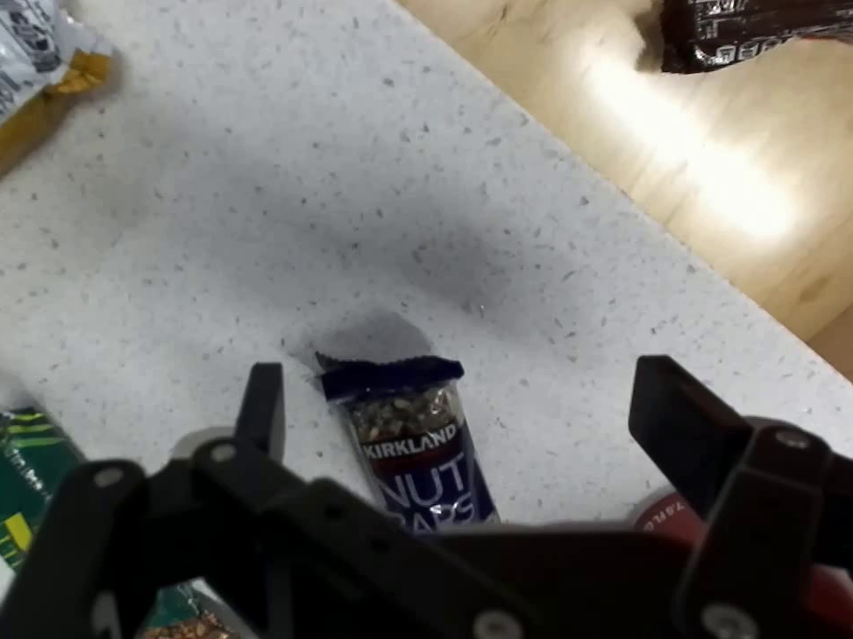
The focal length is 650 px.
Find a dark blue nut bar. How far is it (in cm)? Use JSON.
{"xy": [423, 461], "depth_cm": 19.9}
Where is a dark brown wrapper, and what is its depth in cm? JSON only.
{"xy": [749, 31], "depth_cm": 27.9}
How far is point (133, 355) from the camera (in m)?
0.219
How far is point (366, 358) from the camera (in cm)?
21.1
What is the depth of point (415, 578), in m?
0.076
